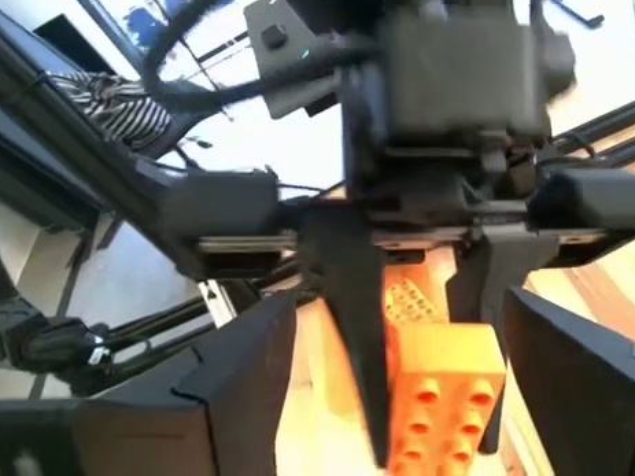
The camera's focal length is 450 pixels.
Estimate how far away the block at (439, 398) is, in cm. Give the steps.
Actual span ~ 3.1 cm
Edge pixels: (391, 398), (498, 398)
Span in the image = 498 - 391 = 107 px
Depth = focal length * actual span / span in the image = 450 * 3.1 / 107 = 13.0 cm
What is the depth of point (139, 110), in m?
1.50
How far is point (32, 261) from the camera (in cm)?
258.6
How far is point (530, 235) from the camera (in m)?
0.17
